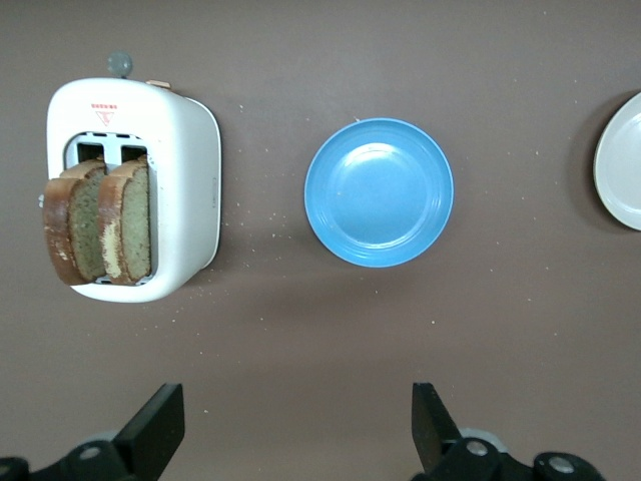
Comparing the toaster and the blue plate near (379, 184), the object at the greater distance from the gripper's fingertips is the blue plate.
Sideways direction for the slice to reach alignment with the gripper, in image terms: right.
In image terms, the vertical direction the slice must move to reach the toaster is up.
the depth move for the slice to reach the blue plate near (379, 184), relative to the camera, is farther
